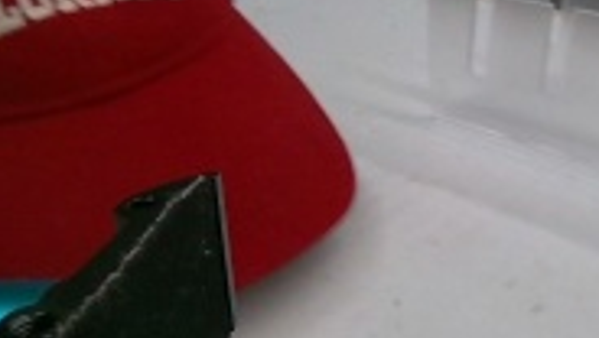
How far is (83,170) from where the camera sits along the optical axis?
0.22m

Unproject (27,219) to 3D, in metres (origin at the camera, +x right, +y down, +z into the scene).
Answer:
(-0.071, 0.014, 0.208)

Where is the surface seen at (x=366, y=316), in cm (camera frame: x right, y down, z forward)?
(2.1, 4.6, 22.0)

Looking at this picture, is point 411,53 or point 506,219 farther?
point 411,53

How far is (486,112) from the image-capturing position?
321mm

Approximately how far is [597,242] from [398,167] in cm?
9.5

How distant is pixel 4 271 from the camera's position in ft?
0.66

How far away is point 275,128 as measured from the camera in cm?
25.0

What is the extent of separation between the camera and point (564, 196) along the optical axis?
266mm

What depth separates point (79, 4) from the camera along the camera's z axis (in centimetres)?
23.2

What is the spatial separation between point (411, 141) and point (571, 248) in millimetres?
108

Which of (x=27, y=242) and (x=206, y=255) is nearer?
(x=206, y=255)

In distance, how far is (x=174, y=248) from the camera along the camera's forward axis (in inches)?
3.45

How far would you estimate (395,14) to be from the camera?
0.51 meters

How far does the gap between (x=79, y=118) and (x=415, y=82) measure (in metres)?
0.21

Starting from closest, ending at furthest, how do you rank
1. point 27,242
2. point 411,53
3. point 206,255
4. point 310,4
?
point 206,255 → point 27,242 → point 411,53 → point 310,4

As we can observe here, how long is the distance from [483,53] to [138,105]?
152 millimetres

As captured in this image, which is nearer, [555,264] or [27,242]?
[27,242]

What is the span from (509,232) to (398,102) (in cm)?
13.2

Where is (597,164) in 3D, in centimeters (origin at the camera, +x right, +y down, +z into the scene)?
(12.6, -0.2, 28.3)

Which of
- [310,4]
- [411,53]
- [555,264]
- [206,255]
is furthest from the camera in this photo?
[310,4]

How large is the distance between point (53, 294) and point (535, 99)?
259mm

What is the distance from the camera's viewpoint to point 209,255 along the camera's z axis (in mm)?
98
